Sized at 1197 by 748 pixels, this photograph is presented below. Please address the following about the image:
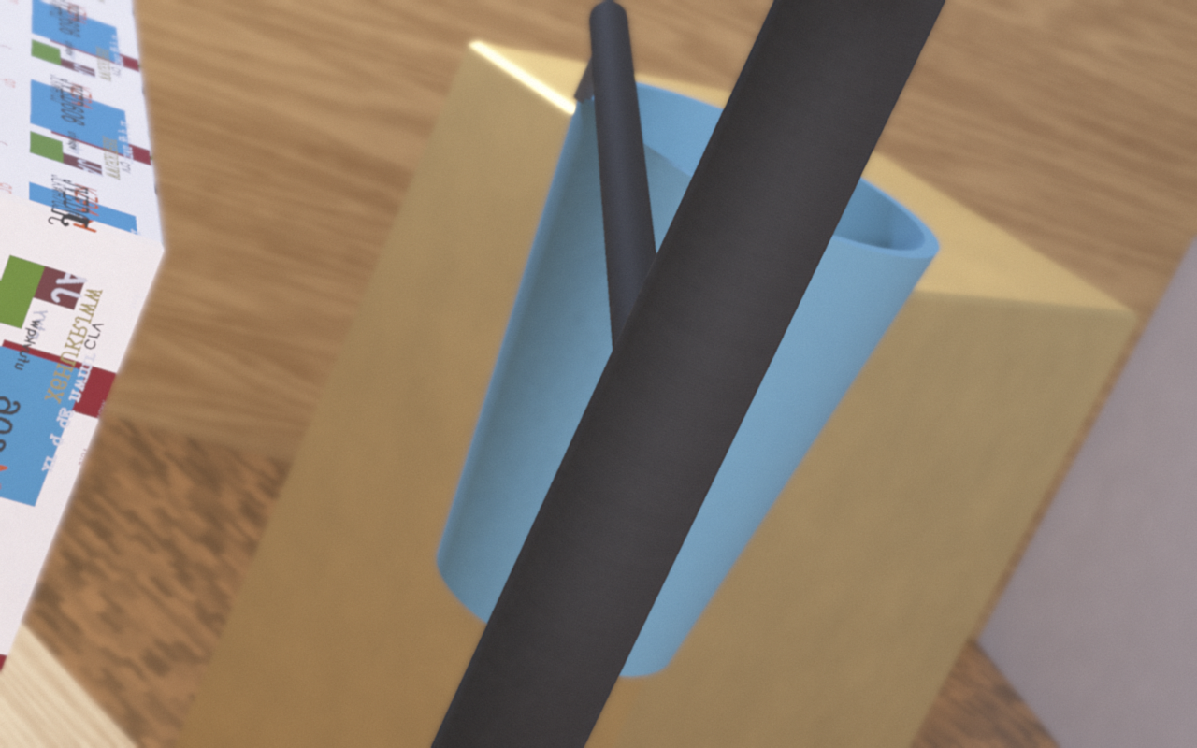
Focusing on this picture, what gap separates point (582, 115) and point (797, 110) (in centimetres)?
15.8

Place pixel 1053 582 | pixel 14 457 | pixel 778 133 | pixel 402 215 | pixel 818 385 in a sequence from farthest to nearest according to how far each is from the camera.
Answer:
pixel 1053 582
pixel 402 215
pixel 818 385
pixel 14 457
pixel 778 133

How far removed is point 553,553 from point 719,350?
3.3 centimetres

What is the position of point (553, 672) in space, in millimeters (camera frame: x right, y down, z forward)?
(-6, 36, 286)

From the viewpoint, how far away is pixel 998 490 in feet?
5.463

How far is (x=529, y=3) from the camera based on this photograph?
325.4 cm

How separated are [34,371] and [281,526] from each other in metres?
1.328

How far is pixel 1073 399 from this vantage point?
167.1 centimetres

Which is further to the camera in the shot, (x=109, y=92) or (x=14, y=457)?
(x=109, y=92)

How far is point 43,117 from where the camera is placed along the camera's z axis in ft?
1.299

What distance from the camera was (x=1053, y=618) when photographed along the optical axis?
3.808 meters

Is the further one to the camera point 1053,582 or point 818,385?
point 1053,582

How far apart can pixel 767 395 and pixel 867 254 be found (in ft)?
0.102

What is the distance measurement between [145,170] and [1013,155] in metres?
3.279

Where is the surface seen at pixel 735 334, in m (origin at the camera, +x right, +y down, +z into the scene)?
(0.016, -0.005, 0.271)

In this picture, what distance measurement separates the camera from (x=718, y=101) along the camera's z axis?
1.740 meters

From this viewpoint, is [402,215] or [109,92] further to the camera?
[402,215]

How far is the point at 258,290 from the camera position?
10.915 ft

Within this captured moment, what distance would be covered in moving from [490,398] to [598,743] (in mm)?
1076

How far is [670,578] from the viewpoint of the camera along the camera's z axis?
16.94 inches

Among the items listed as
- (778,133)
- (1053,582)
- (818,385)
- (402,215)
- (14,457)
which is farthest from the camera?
(1053,582)

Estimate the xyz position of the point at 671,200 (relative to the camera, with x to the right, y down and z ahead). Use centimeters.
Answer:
(1.3, -3.0, 39.9)

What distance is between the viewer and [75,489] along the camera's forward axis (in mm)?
3091
